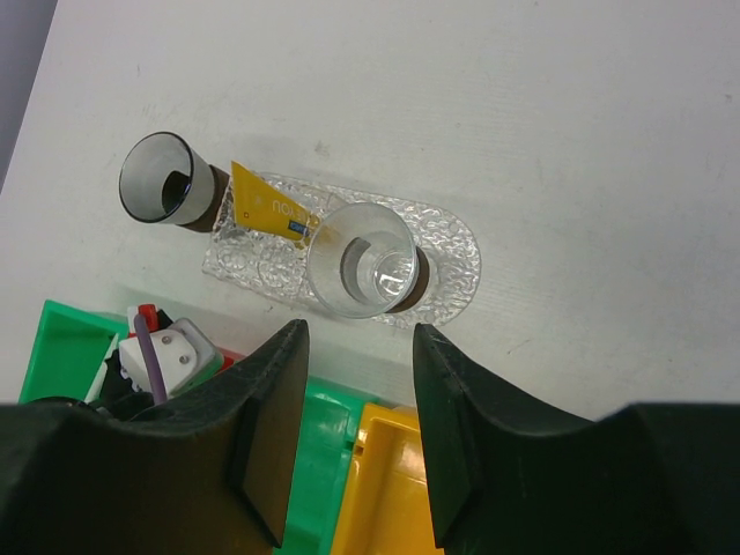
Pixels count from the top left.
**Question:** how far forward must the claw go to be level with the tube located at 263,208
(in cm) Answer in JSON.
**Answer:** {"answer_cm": 17.0}

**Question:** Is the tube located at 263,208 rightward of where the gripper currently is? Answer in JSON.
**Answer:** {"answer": false}

